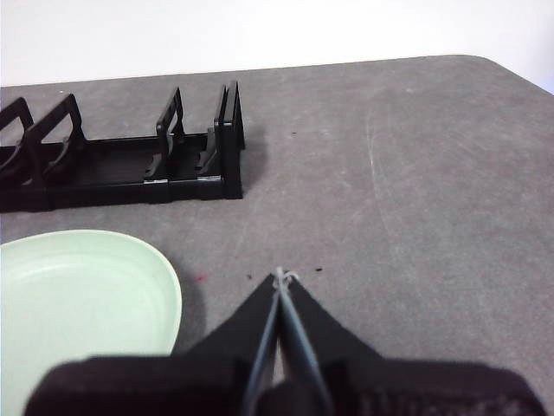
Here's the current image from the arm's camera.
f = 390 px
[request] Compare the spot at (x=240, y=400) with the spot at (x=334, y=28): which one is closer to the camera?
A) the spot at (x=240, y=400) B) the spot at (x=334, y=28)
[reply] A) the spot at (x=240, y=400)
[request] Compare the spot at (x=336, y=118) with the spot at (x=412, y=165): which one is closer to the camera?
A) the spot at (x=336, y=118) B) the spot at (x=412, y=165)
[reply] B) the spot at (x=412, y=165)
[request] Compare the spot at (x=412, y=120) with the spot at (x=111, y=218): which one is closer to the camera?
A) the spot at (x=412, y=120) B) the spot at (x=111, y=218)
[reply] B) the spot at (x=111, y=218)
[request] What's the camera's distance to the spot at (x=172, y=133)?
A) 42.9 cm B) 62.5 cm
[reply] A) 42.9 cm
